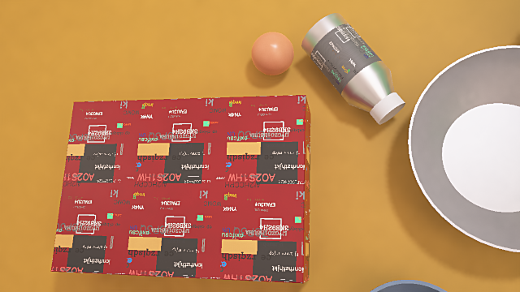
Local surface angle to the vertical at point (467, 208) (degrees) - 49 deg
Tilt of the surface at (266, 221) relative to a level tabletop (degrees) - 0 deg
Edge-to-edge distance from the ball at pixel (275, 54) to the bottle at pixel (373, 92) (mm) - 8 millimetres
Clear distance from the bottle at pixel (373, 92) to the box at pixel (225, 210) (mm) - 31 millimetres
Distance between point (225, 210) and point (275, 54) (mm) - 156 millimetres
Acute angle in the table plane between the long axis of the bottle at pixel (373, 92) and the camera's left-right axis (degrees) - 55 deg
